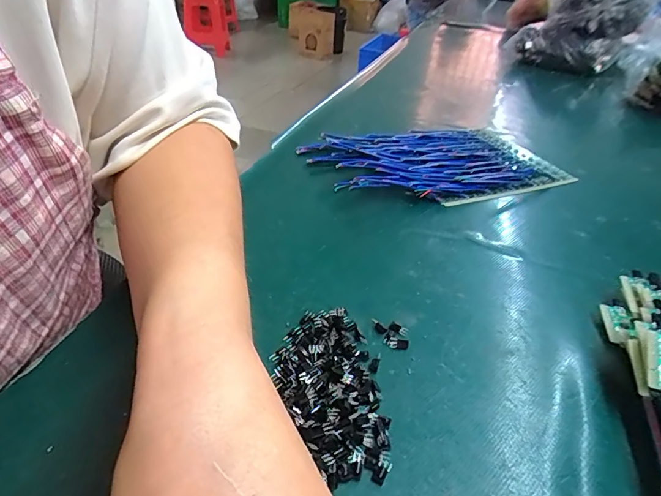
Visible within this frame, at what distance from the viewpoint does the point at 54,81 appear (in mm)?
198

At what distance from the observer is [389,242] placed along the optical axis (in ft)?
1.231

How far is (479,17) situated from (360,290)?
8.889 ft

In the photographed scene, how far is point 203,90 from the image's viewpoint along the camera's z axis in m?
0.276

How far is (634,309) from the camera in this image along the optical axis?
0.304 metres

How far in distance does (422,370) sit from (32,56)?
25.2cm

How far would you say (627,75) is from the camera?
92.7 cm

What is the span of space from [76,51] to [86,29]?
1.1cm

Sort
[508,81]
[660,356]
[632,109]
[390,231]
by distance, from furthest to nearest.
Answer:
[508,81] > [632,109] > [390,231] > [660,356]

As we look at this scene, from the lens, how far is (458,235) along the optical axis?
0.387m

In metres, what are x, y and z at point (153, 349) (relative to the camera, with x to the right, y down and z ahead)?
(-0.060, 0.034, 0.147)

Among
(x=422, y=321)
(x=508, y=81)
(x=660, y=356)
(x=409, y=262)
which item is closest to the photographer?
(x=660, y=356)

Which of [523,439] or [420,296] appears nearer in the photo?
[523,439]

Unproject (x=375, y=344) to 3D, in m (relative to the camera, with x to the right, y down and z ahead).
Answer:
(0.028, 0.061, 0.273)

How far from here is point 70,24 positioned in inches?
7.73

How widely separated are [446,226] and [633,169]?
1.279ft

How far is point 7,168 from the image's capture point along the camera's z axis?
0.184 meters

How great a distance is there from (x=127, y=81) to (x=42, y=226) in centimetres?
9.1

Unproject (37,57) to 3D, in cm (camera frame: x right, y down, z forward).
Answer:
(-12.7, -8.3, 18.8)

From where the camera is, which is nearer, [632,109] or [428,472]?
[428,472]

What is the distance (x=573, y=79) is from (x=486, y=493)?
3.677ft

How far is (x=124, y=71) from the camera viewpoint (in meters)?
0.236

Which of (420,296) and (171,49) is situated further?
(420,296)
